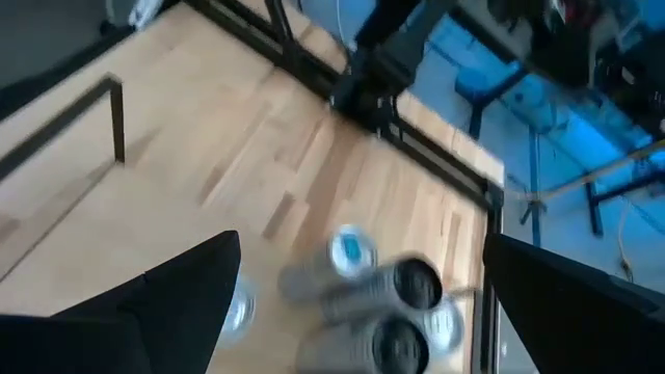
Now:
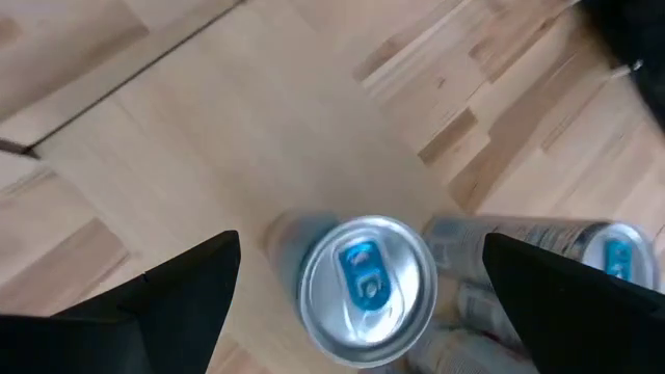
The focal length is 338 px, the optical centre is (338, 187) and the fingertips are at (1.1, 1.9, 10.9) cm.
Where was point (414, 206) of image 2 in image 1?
[266, 269]
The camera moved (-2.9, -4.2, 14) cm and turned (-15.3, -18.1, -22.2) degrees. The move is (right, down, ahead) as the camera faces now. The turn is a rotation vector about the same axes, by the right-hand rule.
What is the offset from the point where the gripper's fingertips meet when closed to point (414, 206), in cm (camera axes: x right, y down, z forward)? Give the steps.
Same point in image 1: (266, 269)
Lens distortion: small
Without the rotation = (266, 269) rotated by (15.3, 18.1, 22.2) degrees = (365, 166)
Disparity in x = 365 − 414 = -49 px
Pixels from centre = 365 − 338 = 27 px
Depth = (focal length × move right − pixels from centre × move ahead) ÷ disparity = (338 × (-2.9) − 27 × 14) ÷ (-49) = (-980.2 − 378) ÷ (-49) = -1358.2 ÷ (-49) = 27.7 cm
Right of the camera = (x − centre x) × depth ÷ focal length = (414 − 338) × 27.7 ÷ 338 = 6.2 cm
Down from the camera = (y − centre y) × depth ÷ focal length = (206 − 187) × 27.7 ÷ 338 = 1.6 cm
From the fingertips = (right, down, depth) − fingertips = (6.2, 1.6, 27.7) − (1.1, 1.9, 10.9) = (5.1, -0.3, 16.8) cm
Between the fingers? no
